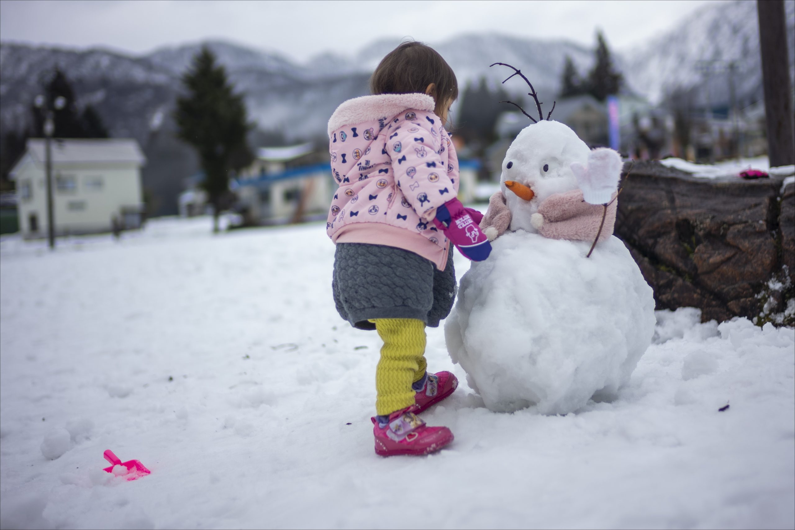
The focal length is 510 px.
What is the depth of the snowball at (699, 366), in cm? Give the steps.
Edge pixels: (683, 364), (717, 364)
Actual size: about 13.5 cm
Size in pixels = 717 - 683 = 34 px
Depth = focal length * actual size / size in pixels = 510 * 13.5 / 34 = 202.5 cm
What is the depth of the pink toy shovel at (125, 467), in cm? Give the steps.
Edge pixels: (103, 455), (150, 473)
Actual size: about 21.3 cm
Size in pixels = sqrt((150 - 103)^2 + (473 - 455)^2) = 50 px
Depth = focal length * actual size / size in pixels = 510 * 21.3 / 50 = 217.3 cm
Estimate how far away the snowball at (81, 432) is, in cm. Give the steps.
Edge pixels: (69, 434), (93, 423)
Actual size: about 14.5 cm
Size in pixels = sqrt((93 - 69)^2 + (434 - 423)^2) = 26 px
Depth = focal length * actual size / size in pixels = 510 * 14.5 / 26 = 284.4 cm
